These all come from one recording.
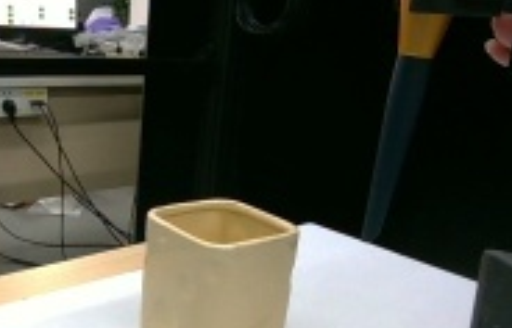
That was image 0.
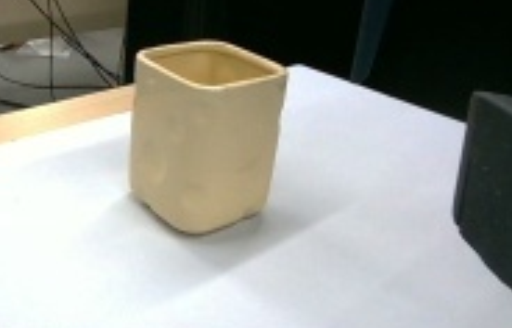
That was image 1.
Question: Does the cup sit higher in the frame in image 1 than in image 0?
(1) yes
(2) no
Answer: (1)

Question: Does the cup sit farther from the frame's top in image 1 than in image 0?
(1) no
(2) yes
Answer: (1)

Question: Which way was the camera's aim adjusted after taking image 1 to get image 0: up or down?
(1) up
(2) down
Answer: (1)

